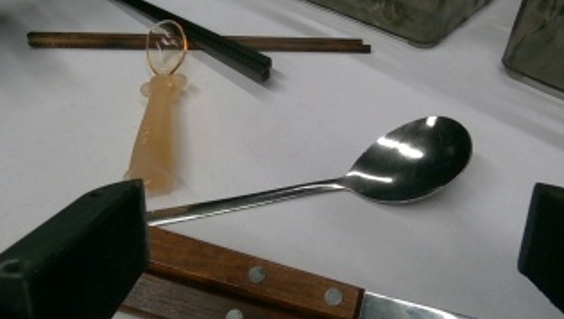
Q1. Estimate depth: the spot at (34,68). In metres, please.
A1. 0.275

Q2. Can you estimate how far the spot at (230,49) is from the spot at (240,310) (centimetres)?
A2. 15.7

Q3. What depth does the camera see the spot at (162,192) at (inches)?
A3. 7.0

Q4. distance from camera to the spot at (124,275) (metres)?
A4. 0.076

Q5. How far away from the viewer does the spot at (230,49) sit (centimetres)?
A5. 23.2

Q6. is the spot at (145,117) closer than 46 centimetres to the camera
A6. yes

